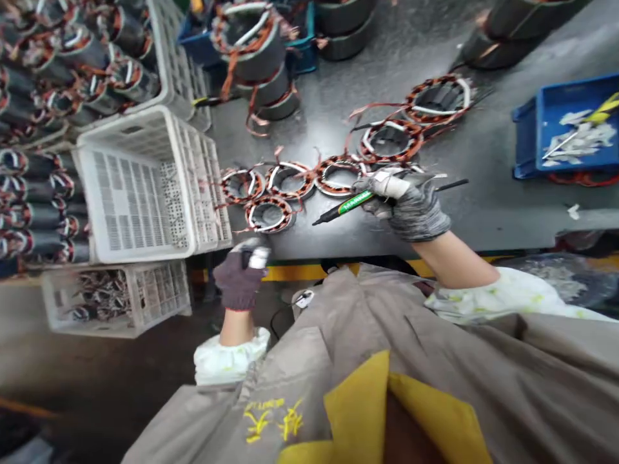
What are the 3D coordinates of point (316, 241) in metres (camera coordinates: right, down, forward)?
(0.016, 0.033, 0.549)

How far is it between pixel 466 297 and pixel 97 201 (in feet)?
3.457

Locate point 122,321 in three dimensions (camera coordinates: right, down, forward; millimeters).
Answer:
(-946, 605, 910)

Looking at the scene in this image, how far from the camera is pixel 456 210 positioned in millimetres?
515

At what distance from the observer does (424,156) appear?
19.91 inches

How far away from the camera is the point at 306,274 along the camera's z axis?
1251mm

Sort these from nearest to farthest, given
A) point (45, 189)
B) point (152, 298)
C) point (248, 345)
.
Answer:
point (248, 345), point (45, 189), point (152, 298)

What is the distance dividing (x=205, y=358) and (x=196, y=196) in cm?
55.2

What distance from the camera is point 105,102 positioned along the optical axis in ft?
1.788

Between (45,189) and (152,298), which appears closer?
(45,189)

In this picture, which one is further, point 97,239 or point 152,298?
point 152,298

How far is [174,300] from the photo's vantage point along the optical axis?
0.977 meters

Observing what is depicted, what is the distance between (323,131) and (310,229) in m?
0.332

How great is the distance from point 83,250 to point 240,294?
2.609 ft

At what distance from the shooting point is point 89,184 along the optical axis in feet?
2.056

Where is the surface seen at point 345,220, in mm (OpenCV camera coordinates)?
(87, -40, 535)

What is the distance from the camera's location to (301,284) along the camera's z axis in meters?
1.250

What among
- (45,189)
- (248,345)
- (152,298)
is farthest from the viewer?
(152,298)

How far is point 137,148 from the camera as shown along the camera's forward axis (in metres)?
0.754

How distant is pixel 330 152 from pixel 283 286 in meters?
1.057

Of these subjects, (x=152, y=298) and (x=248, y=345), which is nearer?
(x=248, y=345)

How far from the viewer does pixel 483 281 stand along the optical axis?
281 mm

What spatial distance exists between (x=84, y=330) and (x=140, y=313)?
14.15 inches
